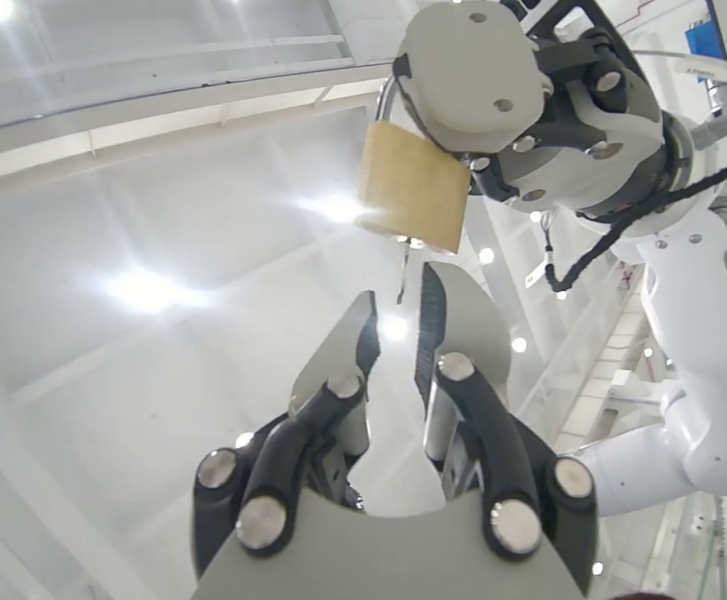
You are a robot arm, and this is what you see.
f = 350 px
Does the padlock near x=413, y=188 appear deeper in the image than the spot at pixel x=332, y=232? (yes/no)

no

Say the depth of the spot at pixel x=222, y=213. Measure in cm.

278.6

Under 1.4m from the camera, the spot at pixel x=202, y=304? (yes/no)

no

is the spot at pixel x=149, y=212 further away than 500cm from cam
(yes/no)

no

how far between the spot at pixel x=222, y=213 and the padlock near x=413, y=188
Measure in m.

2.969

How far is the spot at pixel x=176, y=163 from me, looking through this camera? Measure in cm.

259.1

